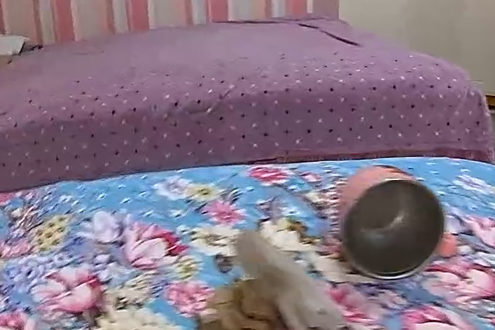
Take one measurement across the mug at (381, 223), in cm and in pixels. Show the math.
Physical size ~ 7.6 cm
Opposite edges: (341, 239), (439, 201)
Size in the image = sqrt((439 - 341)**2 + (239 - 201)**2) = 105 px
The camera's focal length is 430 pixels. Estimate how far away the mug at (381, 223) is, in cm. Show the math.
Depth = focal length * physical size / size in the image = 430 * 7.6 / 105 = 31.1 cm
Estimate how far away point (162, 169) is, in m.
0.971
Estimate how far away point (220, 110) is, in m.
0.922
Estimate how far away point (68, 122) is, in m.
0.880
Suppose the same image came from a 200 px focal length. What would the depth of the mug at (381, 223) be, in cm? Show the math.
Depth = focal length * physical size / size in the image = 200 * 7.6 / 105 = 14.5 cm
